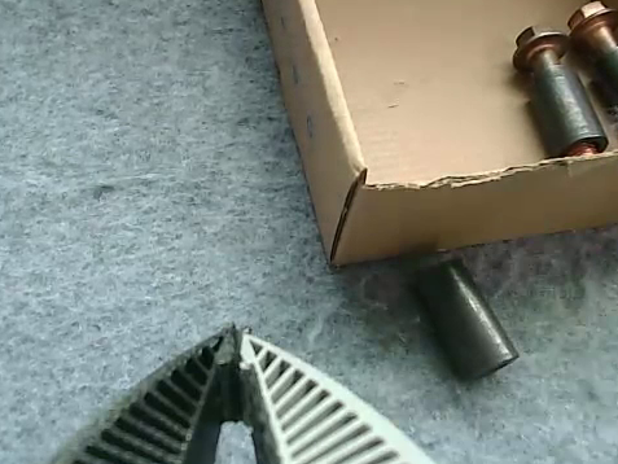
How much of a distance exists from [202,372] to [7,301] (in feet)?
0.33

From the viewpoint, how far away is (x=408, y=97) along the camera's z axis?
23.5 centimetres

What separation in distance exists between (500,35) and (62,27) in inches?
7.21

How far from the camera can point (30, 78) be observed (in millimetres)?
227

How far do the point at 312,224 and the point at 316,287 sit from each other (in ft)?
0.08

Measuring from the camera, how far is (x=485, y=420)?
6.93 inches

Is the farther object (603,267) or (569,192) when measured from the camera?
(603,267)

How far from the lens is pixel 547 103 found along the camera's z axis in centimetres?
22.4

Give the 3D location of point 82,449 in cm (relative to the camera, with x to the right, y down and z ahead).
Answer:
(-3.5, 3.3, 8.7)

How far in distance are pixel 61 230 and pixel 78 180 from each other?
0.067 ft

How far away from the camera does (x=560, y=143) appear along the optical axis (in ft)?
0.71

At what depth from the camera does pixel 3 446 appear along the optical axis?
160 millimetres

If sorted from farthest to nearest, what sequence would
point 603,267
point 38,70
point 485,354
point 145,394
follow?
point 38,70
point 603,267
point 485,354
point 145,394

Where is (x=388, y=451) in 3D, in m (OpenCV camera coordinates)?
(0.012, 0.034, 0.091)

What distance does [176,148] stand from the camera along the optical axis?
0.710 feet

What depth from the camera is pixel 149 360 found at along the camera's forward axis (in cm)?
17.6

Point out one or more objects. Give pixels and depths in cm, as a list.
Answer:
- box [508,209]: 18.2 cm

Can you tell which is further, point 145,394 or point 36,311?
point 36,311
